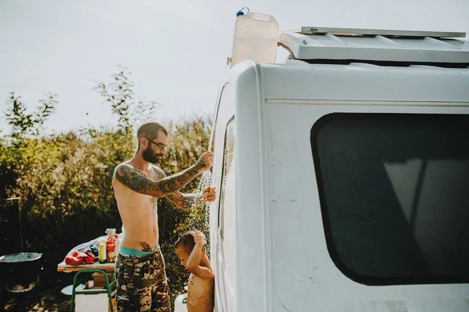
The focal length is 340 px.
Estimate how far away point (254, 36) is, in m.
2.039
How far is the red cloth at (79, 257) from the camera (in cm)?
421.9
